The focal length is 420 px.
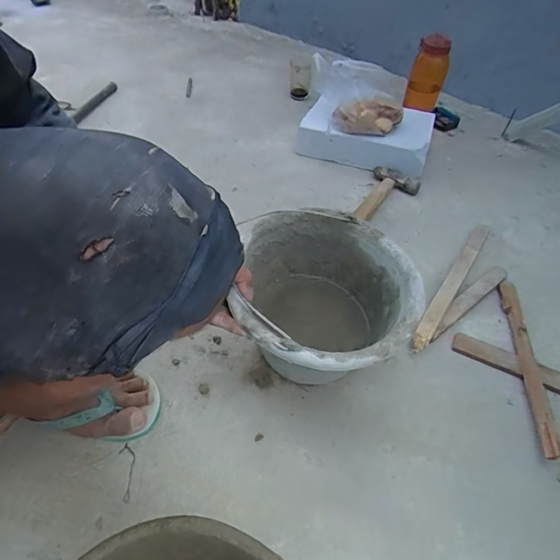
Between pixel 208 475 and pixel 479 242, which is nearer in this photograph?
pixel 208 475

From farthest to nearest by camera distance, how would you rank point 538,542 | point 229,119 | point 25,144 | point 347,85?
1. point 229,119
2. point 347,85
3. point 538,542
4. point 25,144

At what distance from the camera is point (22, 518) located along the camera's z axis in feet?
1.609

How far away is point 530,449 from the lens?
565mm

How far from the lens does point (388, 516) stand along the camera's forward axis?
0.505 meters

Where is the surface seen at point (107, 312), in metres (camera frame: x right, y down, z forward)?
(-0.091, 0.017, 0.218)

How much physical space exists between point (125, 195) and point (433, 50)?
3.248 feet

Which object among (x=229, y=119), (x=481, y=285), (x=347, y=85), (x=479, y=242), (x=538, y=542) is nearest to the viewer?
(x=538, y=542)

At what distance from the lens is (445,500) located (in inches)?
20.27

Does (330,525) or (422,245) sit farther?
(422,245)

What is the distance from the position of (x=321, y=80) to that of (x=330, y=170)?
23.8cm

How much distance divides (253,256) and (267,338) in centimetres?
15.4

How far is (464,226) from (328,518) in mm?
630

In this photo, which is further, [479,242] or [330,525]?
[479,242]

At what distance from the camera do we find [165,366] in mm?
634

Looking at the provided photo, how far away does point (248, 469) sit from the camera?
54.2 centimetres

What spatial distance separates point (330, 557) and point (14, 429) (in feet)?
1.420

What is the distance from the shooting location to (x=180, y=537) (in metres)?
0.351

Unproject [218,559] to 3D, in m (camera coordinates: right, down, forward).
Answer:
(-0.054, 0.245, 0.364)

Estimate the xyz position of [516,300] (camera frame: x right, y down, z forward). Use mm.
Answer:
(417, 36, 733)

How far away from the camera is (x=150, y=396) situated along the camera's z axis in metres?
0.580

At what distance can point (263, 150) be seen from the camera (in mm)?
1058

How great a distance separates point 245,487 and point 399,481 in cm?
19.7
